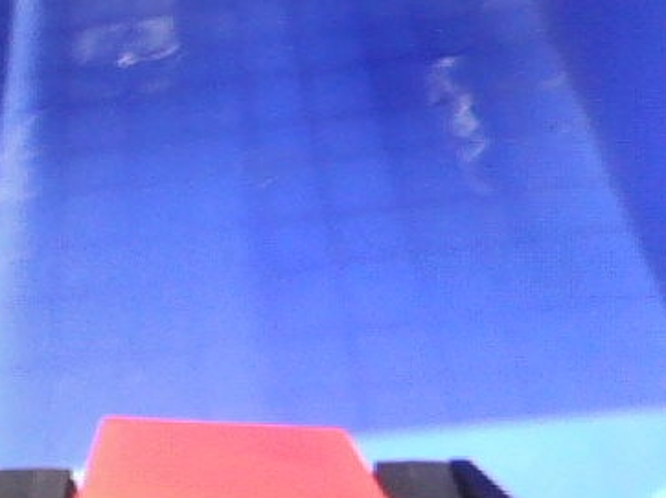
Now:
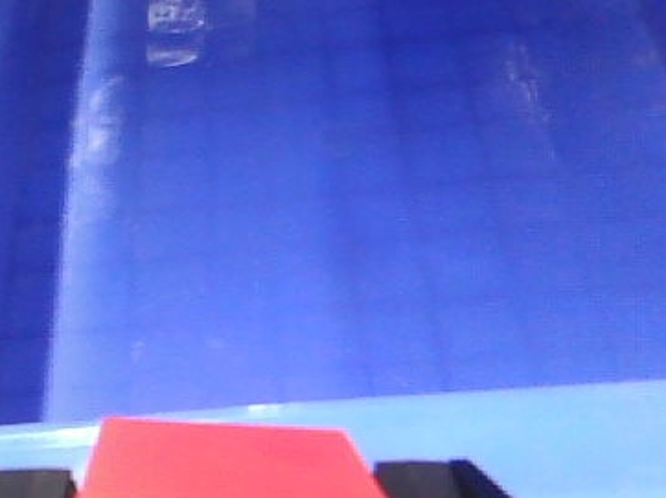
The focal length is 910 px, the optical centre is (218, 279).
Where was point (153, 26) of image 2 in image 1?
[76, 61]
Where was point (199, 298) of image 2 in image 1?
[122, 333]
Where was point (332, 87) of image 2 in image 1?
[252, 117]
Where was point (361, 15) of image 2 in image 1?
[281, 45]
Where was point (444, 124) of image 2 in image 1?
[362, 151]
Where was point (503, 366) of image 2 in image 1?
[421, 391]
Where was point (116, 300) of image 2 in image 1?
[39, 338]
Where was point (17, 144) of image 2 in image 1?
out of view
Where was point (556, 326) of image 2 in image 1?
[472, 348]
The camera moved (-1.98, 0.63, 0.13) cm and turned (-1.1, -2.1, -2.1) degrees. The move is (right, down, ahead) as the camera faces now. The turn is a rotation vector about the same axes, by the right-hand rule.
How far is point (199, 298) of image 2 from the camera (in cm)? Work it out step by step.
Match in image 1: (122, 333)
Lens distortion: small
Without the rotation = (122, 333) rotated by (1.1, 2.1, 2.1) degrees = (154, 312)
Shift in x = 154 - 199 = -45 px
Pixels from centre = 154 - 218 = -64 px
Depth = (focal length · move right - pixels from centre · move ahead) / shift = (910 · (-1.98) - (-64) · 0.13) / (-45) = (-1801.8 - (-8.32)) / (-45) = -1793.48 / (-45) = 39.9 cm
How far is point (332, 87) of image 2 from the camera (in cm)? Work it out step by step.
Match in image 1: (252, 117)
Lens distortion: small
Without the rotation = (252, 117) rotated by (1.1, 2.1, 2.1) degrees = (292, 101)
Shift in x = 292 - 332 = -40 px
Pixels from centre = 292 - 218 = 74 px
Depth = (focal length · move right - pixels from centre · move ahead) / shift = (910 · (-1.98) - 74 · 0.13) / (-40) = (-1801.8 - 9.62) / (-40) = -1811.42 / (-40) = 45.3 cm
